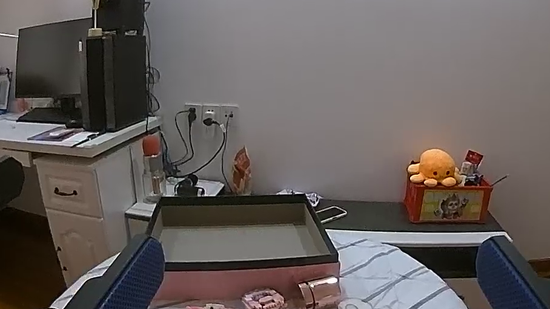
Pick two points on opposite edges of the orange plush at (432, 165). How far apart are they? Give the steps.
Real size ~ 13.9 cm
Opposite edges: (432, 149), (432, 187)
Size in the image = 187 - 149 = 38 px
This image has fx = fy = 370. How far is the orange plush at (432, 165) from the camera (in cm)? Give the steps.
Depth = focal length * real size / size in the image = 370 * 13.9 / 38 = 135.3 cm
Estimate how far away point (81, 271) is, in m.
1.150
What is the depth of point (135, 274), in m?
0.093
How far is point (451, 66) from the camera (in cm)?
142.8
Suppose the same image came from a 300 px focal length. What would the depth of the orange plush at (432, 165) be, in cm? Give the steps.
Depth = focal length * real size / size in the image = 300 * 13.9 / 38 = 109.7 cm
